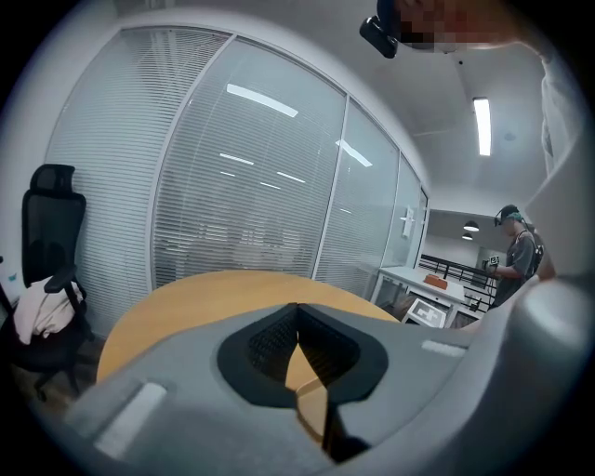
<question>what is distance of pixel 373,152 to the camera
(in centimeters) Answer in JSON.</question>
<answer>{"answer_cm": 123.2}</answer>
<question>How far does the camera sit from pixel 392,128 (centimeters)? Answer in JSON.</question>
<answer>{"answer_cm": 142.2}</answer>
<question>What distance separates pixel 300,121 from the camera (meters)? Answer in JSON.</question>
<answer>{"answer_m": 0.824}</answer>
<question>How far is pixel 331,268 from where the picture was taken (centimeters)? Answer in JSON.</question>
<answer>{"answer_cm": 119.4}</answer>
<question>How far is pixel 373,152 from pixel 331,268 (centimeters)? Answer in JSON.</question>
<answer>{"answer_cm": 126.3}</answer>
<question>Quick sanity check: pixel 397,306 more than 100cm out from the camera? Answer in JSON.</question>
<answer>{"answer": true}</answer>
